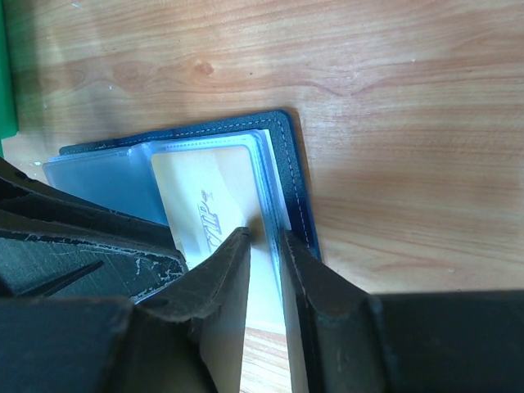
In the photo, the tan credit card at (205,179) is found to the left of the gripper.
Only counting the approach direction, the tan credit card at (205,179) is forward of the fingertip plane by 21 mm.
